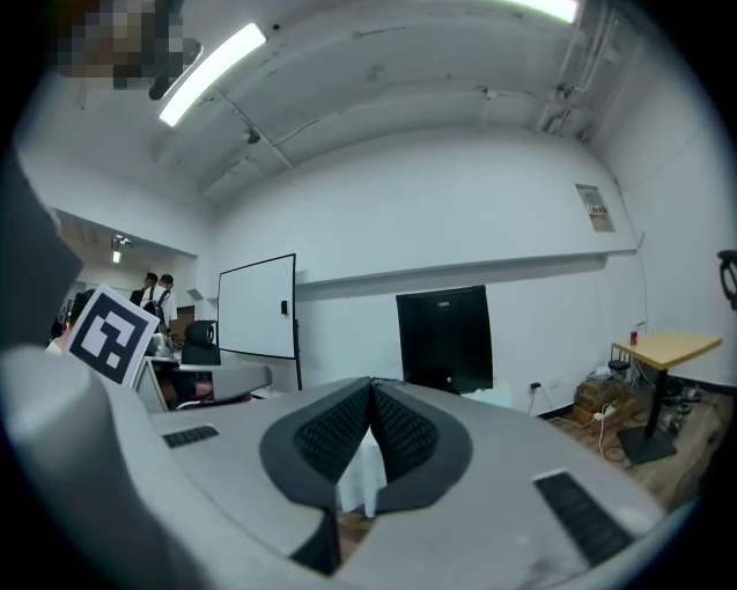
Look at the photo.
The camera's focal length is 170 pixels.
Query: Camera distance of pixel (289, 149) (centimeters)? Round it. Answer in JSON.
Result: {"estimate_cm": 153}
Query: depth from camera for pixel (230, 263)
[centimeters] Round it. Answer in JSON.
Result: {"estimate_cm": 183}
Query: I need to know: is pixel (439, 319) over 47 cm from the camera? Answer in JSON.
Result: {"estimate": true}
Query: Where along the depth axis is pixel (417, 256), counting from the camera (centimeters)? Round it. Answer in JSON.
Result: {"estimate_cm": 125}
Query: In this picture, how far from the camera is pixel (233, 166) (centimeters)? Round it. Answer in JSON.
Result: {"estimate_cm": 152}
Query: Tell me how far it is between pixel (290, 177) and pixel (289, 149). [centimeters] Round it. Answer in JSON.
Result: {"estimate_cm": 32}
